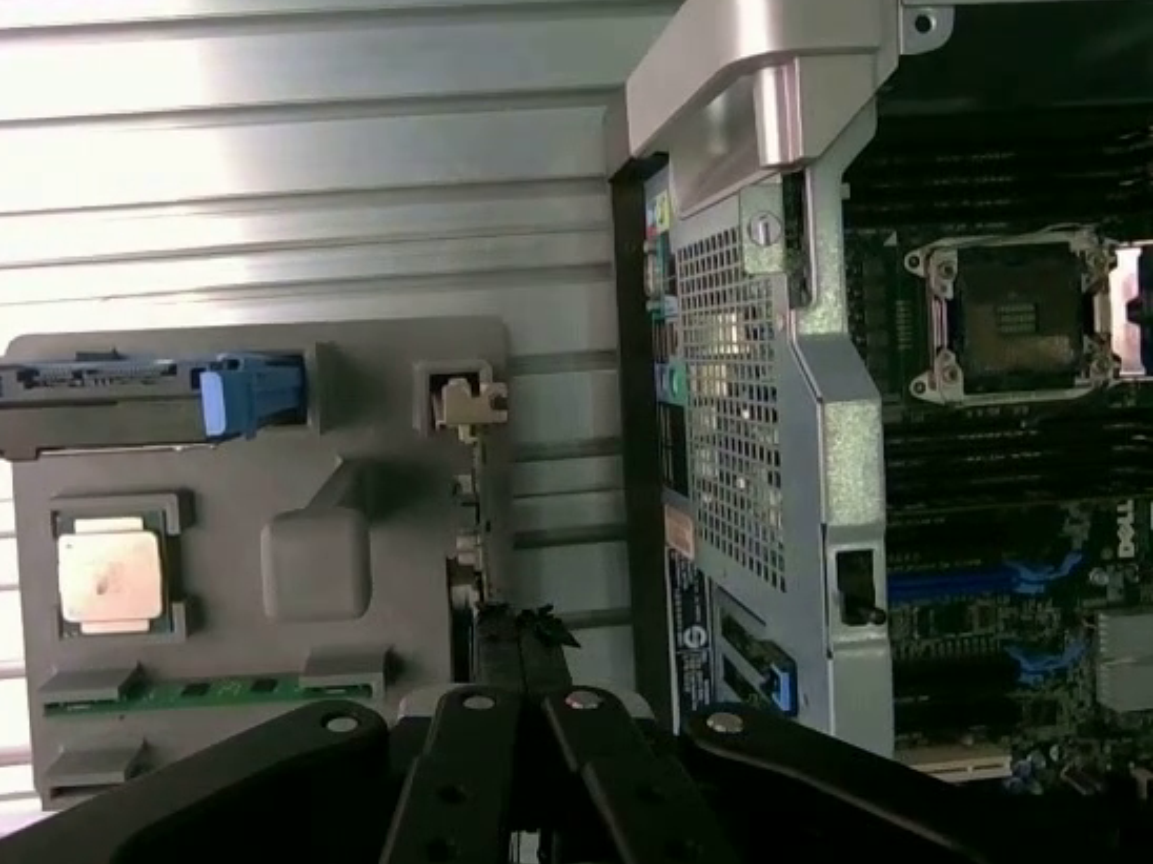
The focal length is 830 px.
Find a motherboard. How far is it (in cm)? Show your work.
Position in the image: (996, 228)
Endpoints: (998, 116), (998, 778)
Size in pixels = 778 − 116 = 662 px
Physical size ≈ 29.3 cm
Distance = focal length × physical size ÷ size in pixels = 830 × 29.3 ÷ 662 = 36.7 cm
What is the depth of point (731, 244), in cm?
26.3
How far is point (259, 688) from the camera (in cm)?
35.6
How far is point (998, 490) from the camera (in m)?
0.369
